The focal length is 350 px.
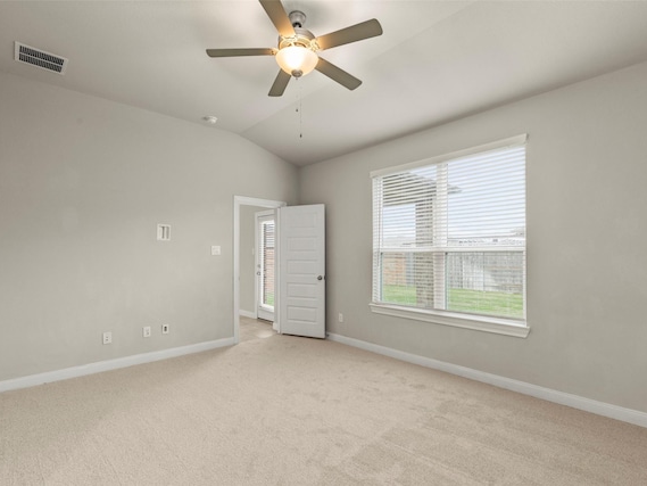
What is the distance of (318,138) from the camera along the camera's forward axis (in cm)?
468

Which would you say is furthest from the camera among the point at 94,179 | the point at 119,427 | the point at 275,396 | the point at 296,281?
the point at 296,281

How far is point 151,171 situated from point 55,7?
195cm

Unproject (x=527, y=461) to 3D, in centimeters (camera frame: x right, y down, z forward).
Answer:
(126, 136, 222)

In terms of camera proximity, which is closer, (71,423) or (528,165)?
(71,423)

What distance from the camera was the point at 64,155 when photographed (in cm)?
352

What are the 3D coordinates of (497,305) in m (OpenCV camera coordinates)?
(1.73, 0.62, 3.55)

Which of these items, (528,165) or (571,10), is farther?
(528,165)

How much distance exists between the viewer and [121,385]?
335 cm

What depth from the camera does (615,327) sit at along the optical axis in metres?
2.84

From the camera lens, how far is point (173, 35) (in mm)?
2720

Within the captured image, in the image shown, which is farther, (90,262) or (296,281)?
(296,281)

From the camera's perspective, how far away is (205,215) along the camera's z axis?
15.2 feet

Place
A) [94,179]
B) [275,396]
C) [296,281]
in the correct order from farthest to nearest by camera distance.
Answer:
1. [296,281]
2. [94,179]
3. [275,396]

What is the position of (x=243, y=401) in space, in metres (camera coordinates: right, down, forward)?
(-0.70, 1.38, 3.03)

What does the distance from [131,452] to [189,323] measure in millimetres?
2314

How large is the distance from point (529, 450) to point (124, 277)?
409 cm

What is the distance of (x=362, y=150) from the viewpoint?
4.85 m

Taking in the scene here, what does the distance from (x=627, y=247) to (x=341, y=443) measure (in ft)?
8.65

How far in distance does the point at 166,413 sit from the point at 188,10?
3.05m

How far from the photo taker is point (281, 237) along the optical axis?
5.54m

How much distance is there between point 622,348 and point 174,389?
12.5ft

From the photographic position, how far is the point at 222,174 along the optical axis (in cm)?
482
